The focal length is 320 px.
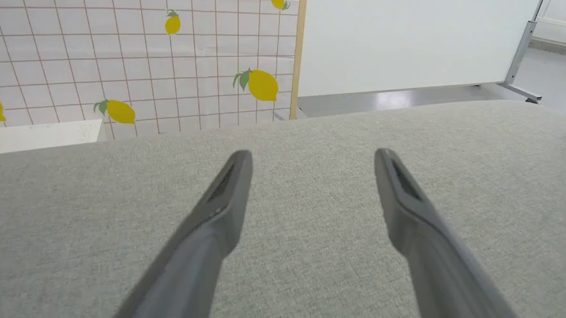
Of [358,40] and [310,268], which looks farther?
[358,40]

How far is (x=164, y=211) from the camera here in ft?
0.679

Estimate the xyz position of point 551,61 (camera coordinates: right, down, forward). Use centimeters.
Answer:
(198.4, -71.5, 214.5)

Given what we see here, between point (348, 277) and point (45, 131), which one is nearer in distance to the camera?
point (348, 277)

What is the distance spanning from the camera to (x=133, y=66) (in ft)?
2.299

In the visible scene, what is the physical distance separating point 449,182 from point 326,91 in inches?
35.28

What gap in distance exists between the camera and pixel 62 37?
62.5 cm

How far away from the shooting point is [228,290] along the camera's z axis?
6.46 inches

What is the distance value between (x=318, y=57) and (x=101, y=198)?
91.2 centimetres

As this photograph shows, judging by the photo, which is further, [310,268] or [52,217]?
[52,217]

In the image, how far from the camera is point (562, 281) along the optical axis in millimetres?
178

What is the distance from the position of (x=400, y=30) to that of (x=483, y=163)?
94.2 centimetres

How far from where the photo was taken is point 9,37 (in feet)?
1.952

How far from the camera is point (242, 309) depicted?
0.511ft

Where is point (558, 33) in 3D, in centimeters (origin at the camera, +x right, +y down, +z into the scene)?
(239.4, -109.2, 249.0)

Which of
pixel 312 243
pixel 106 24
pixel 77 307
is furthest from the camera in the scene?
pixel 106 24

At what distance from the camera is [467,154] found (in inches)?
11.49

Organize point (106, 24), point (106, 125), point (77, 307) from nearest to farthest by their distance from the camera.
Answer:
point (77, 307)
point (106, 24)
point (106, 125)

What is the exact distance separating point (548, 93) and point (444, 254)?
6.737 feet

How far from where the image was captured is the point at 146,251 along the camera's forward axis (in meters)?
0.181

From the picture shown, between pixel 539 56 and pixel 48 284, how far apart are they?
10.173 ft

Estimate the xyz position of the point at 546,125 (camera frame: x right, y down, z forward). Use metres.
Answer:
(0.343, -0.042, 0.386)
